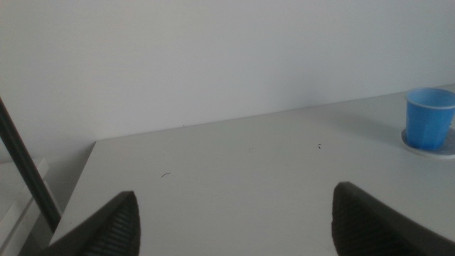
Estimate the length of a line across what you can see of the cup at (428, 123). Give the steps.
True span ≈ 9.9 cm
Opposite edges: (428, 87), (428, 151)
Apparent span = 151 - 87 = 64 px
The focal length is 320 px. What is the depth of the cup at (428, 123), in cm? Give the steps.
Depth = focal length · true span / apparent span = 320 · 9.9 / 64 = 49.5 cm
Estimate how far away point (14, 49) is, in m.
0.550
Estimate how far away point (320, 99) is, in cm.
67.4
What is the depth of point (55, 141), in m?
0.643
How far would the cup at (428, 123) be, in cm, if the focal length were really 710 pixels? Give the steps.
Depth = focal length · true span / apparent span = 710 · 9.9 / 64 = 109.8 cm
